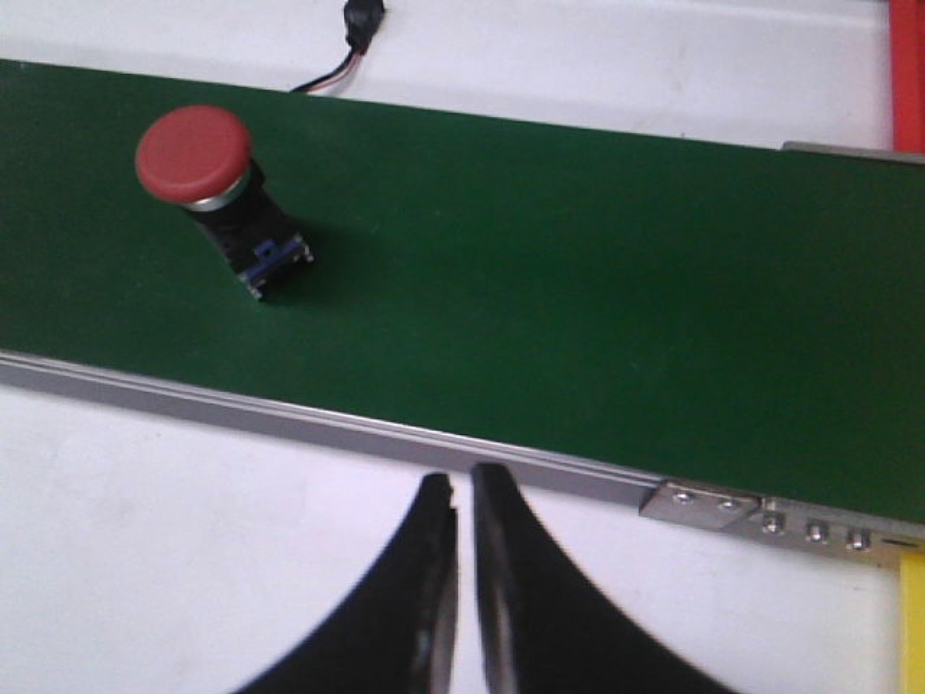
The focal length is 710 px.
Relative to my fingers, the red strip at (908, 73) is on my right.
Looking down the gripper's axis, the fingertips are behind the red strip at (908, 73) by 283 millimeters.
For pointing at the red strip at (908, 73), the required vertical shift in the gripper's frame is up.
